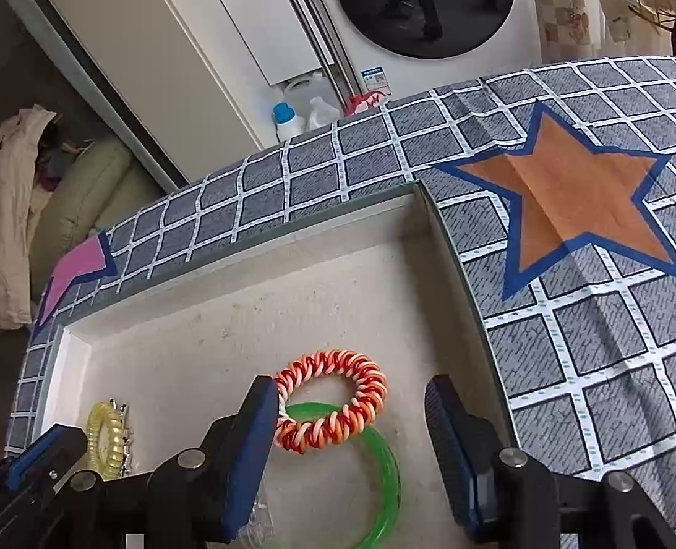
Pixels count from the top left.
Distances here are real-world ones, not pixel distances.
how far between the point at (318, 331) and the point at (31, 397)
12.8 inches
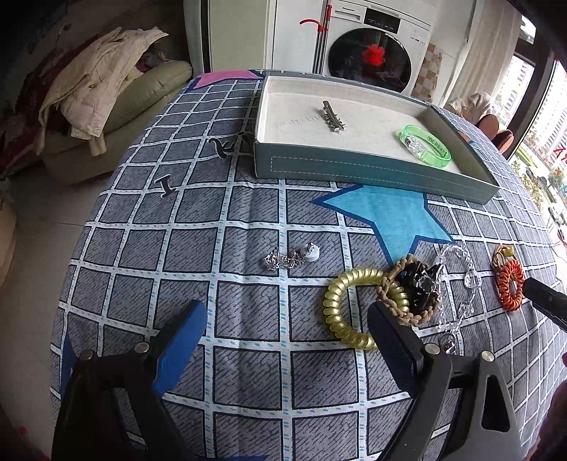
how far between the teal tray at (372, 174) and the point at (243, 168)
4.3 inches
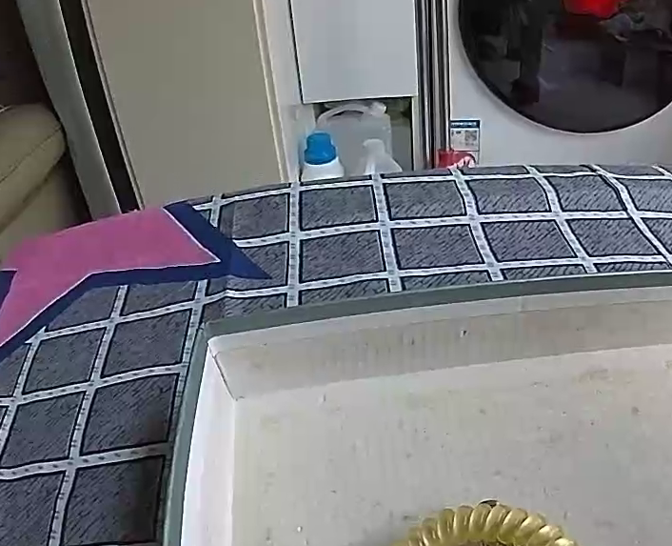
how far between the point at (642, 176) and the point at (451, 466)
9.0 inches
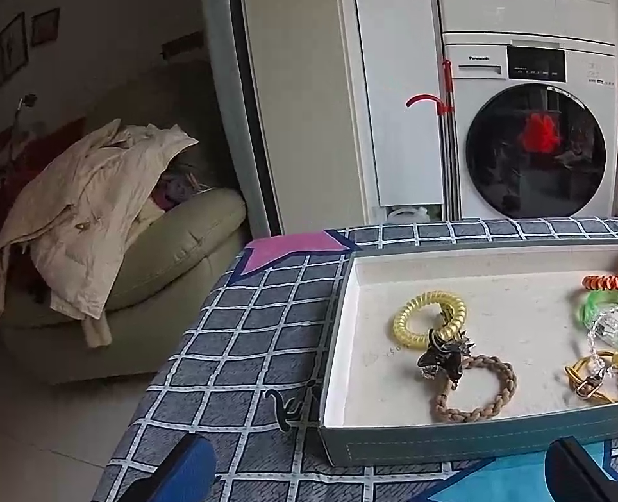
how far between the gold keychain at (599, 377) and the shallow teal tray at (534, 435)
3.0 inches
